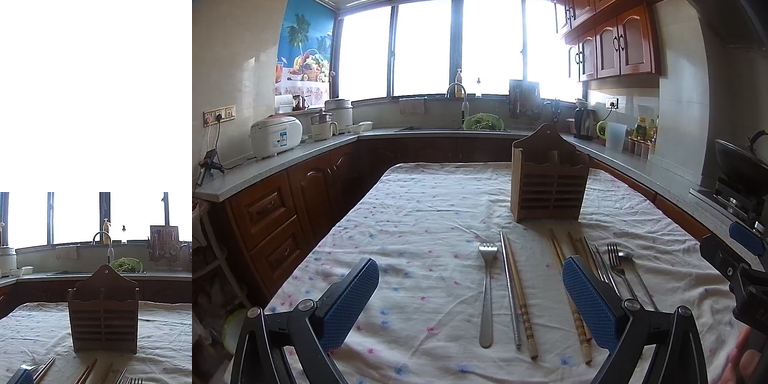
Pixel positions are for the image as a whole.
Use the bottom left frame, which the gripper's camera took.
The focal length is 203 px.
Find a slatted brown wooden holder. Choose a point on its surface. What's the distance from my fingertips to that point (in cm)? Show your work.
Where the fingertips would meet: at (119, 367), depth ≈ 12.9 cm
Slatted brown wooden holder: at (103, 321), depth ≈ 41.7 cm
Ahead = object depth − fingertip depth = 41.7 − 12.9 = 28.8 cm
Right of the fingertips ≈ -2.9 cm
Down from the fingertips ≈ -1.6 cm
Distance = √(ahead² + right² + down²) = √(28.8² + (-2.9)² + (-1.6)²) = 29.0 cm
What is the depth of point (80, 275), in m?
1.47
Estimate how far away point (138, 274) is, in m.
1.44
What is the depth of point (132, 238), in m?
2.03
